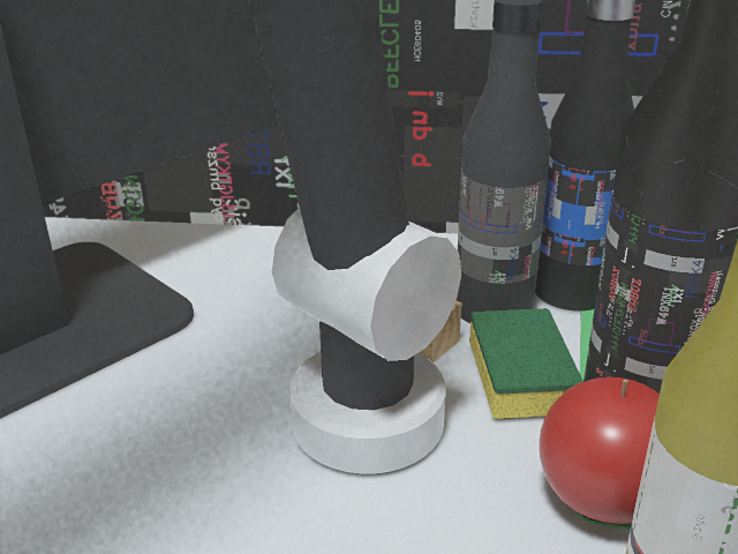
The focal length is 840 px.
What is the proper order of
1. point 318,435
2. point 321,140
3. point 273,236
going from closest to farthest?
point 321,140 → point 318,435 → point 273,236

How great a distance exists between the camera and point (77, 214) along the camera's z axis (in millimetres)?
1195

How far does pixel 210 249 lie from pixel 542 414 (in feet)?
1.10

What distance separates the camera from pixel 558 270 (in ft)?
2.06

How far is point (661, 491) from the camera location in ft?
1.16

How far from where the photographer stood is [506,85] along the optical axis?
1.782 ft

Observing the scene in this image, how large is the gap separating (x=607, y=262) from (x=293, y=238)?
0.18 metres

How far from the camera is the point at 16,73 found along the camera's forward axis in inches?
21.60

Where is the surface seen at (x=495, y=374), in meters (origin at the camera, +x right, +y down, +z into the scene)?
(0.080, 0.061, 0.530)

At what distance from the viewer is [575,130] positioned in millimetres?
574

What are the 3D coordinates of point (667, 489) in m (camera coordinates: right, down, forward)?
(0.124, 0.089, 0.350)

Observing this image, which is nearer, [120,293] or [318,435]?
[318,435]

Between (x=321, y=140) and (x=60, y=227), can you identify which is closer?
(x=321, y=140)

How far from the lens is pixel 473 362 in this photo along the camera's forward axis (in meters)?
0.59

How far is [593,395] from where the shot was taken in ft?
1.45

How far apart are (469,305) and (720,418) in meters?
0.31

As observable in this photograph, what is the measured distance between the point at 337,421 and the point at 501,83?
0.24 metres
